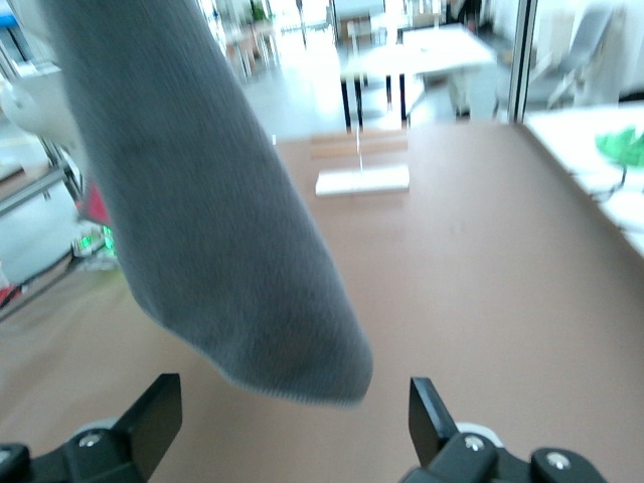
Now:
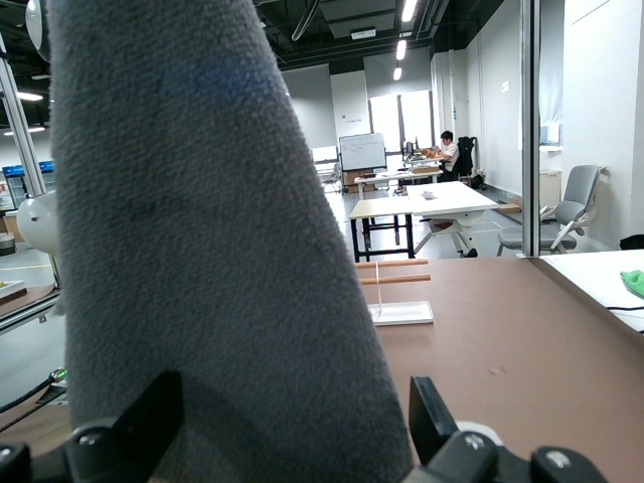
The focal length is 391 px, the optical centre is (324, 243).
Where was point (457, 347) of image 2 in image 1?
[426, 209]
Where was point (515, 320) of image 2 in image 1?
[483, 183]
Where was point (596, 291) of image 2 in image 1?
[565, 156]
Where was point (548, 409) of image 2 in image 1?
[491, 257]
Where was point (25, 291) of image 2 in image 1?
[23, 170]
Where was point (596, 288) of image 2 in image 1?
[565, 150]
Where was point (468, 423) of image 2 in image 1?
[424, 270]
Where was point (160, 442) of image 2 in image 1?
on the gripper
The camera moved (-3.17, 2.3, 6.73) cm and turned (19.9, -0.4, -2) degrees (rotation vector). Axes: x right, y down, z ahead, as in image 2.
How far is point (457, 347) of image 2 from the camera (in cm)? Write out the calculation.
In image 1: (426, 209)
Lens distortion: small
Corrected for the turn = (426, 209) rotated by (-19.9, 0.4, 2) degrees = (431, 351)
Parallax in x = 431 − 457 = -26 px
Pixels from centre = 431 − 324 = 107 px
Depth = (focal length × move right − pixels from centre × move ahead) ÷ parallax = (391 × (-3.17) − 107 × 6.73) ÷ (-26) = (-1239.47 − 720.11) ÷ (-26) = -1959.58 ÷ (-26) = 75.4 cm
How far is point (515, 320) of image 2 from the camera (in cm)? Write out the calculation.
In image 1: (483, 183)
Lens distortion: small
Corrected for the turn = (483, 183) rotated by (-19.9, 0.4, 2) degrees = (487, 326)
Parallax in x = 487 − 515 = -28 px
Pixels from centre = 487 − 324 = 163 px
Depth = (focal length × move right − pixels from centre × move ahead) ÷ parallax = (391 × (-3.17) − 163 × 6.73) ÷ (-28) = (-1239.47 − 1096.99) ÷ (-28) = -2336.46 ÷ (-28) = 83.4 cm
